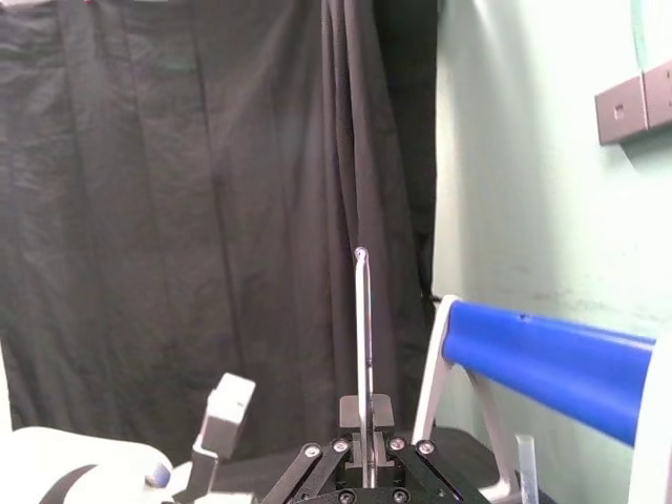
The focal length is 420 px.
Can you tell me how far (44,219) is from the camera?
1.18 meters

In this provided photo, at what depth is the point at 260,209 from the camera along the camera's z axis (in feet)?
3.87

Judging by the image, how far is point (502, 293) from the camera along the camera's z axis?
1057 mm

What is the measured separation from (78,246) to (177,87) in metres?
0.54

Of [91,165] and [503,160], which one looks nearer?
[503,160]

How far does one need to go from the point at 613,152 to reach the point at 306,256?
29.62 inches

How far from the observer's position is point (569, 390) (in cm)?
31.4

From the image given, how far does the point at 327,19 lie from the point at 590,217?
773mm

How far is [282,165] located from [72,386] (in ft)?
2.88

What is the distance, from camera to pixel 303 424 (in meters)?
1.17

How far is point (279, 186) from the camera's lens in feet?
3.87

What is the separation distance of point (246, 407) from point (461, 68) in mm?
1146

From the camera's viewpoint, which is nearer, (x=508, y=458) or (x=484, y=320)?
(x=484, y=320)

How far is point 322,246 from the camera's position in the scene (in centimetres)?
114.3

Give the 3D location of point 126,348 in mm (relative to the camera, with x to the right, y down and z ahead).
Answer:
(-612, 256, 1178)

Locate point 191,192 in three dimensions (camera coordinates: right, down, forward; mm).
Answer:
(-422, -188, 1172)

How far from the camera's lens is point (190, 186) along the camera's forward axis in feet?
3.85

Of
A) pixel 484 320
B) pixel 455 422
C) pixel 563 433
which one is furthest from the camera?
pixel 455 422

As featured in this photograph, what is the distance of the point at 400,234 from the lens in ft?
3.01

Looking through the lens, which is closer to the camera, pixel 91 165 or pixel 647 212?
pixel 647 212

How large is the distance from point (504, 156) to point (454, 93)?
31.5 cm

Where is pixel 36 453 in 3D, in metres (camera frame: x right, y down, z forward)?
(-0.274, 0.176, 0.370)

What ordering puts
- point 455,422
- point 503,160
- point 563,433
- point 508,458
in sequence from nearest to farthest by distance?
point 508,458, point 563,433, point 503,160, point 455,422
